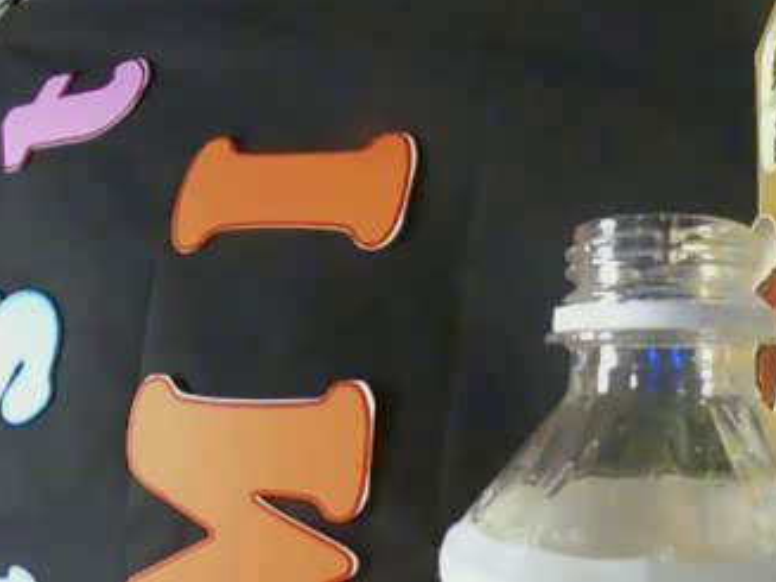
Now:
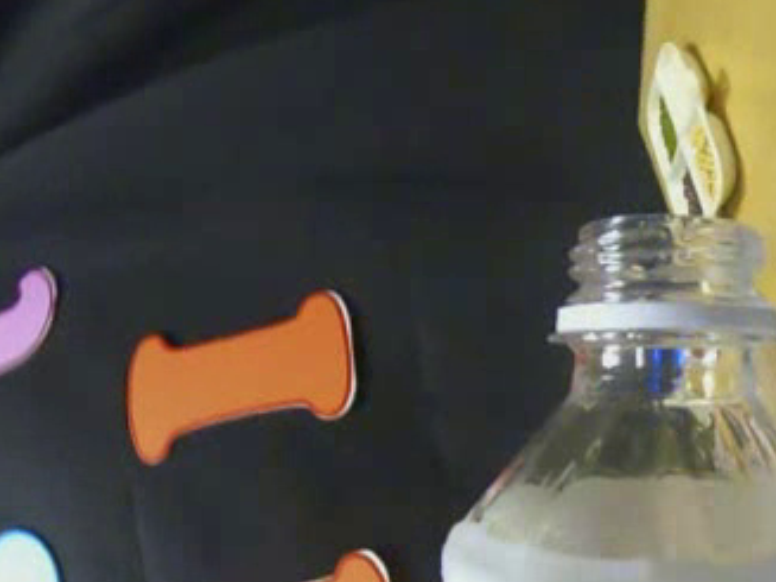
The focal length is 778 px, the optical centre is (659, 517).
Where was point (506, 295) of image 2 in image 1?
[572, 170]
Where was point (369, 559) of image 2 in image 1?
[359, 389]
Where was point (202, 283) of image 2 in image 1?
[287, 101]
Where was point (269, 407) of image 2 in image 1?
[311, 224]
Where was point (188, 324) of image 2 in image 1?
[261, 134]
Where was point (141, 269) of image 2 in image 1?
[233, 77]
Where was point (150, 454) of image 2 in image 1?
[183, 244]
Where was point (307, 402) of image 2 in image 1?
[349, 228]
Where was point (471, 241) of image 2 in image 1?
[562, 118]
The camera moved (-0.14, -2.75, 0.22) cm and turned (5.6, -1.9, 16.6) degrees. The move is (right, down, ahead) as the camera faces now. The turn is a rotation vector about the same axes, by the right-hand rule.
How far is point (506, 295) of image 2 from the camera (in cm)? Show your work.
Match in image 1: (572, 170)
Lens distortion: too large to triangulate
Estimated depth ≈ 71.0 cm
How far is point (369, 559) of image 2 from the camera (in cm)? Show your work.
Match in image 1: (359, 389)
Lens distortion: too large to triangulate
Estimated depth ≈ 66.6 cm
